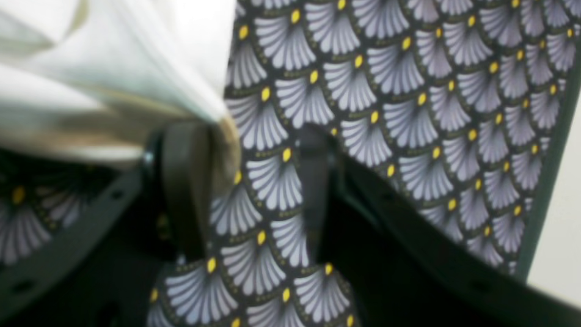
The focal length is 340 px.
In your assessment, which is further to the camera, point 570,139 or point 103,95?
point 570,139

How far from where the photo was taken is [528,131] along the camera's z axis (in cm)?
22.2

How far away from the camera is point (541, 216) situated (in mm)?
228

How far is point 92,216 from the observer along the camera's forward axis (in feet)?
0.237

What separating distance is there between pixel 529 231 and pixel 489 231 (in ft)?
0.118

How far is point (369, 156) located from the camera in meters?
0.177

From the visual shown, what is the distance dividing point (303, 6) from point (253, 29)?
29 millimetres

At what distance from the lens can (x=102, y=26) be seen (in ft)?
0.353

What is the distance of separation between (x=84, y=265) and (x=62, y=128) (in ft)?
0.218

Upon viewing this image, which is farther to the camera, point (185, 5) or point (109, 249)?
point (185, 5)

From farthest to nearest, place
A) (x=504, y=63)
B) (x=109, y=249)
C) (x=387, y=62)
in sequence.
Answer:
(x=504, y=63), (x=387, y=62), (x=109, y=249)

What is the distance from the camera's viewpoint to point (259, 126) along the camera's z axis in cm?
15.4

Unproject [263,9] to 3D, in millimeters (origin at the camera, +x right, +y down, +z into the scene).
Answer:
(-13, -71, 155)

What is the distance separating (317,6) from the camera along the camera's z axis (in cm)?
16.6

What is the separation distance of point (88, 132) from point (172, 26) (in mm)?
49

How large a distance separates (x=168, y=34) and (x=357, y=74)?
0.096m

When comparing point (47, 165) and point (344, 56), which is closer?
point (47, 165)

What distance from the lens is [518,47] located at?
0.713ft

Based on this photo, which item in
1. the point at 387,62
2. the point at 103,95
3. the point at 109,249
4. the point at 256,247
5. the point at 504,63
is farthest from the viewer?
the point at 504,63

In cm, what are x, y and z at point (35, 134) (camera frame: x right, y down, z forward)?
(-8.4, -1.0, 10.2)

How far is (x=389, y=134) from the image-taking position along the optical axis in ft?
0.593

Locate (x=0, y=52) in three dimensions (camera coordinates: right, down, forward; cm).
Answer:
(-9.4, -3.6, 9.9)

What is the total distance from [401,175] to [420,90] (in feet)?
0.153
